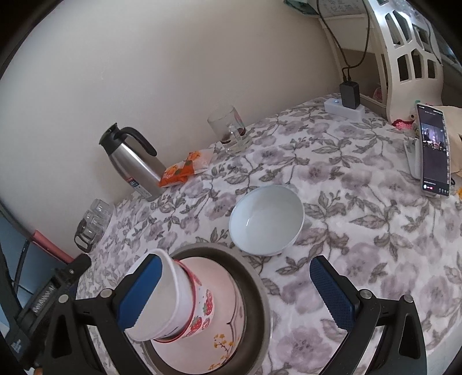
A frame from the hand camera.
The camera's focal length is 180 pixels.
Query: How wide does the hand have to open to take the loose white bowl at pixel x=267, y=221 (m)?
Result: 0.114 m
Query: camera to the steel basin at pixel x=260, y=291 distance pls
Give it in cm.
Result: 17.9 cm
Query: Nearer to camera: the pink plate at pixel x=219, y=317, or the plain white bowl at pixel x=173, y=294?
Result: The plain white bowl
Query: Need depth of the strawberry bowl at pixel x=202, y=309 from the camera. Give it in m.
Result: 0.175 m
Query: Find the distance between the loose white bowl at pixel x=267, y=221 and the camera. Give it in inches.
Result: 11.0 in
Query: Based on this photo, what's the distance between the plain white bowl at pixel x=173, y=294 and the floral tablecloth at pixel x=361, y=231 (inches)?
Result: 10.2 in
